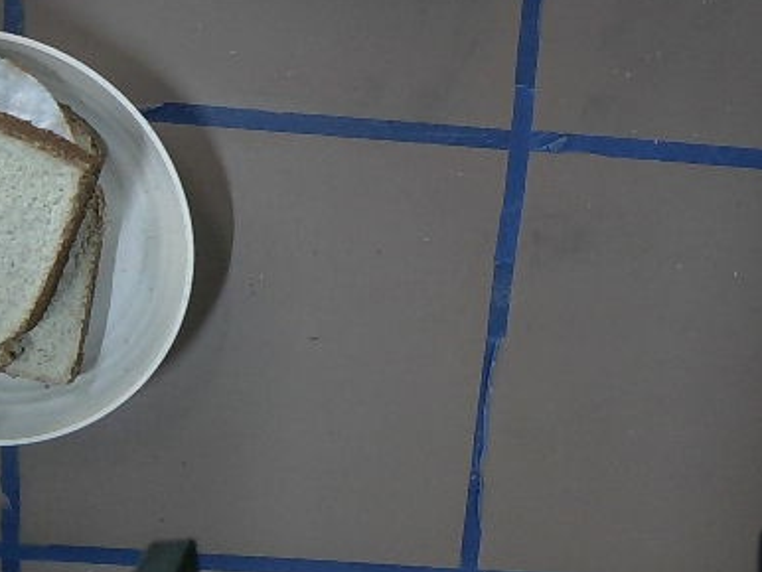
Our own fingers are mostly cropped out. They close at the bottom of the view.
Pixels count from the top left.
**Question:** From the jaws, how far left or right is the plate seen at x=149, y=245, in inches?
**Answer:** 5.4 to the left

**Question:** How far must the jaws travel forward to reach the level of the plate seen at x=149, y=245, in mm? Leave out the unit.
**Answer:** 290

